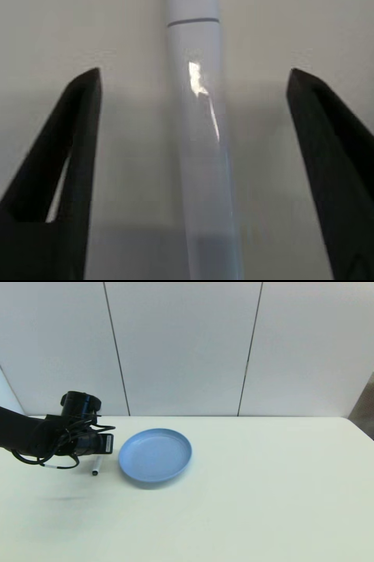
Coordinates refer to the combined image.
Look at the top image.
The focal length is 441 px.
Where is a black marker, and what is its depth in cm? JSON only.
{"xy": [201, 125], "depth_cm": 12.8}
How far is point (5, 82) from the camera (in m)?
0.147
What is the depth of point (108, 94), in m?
0.145
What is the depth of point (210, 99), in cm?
12.9
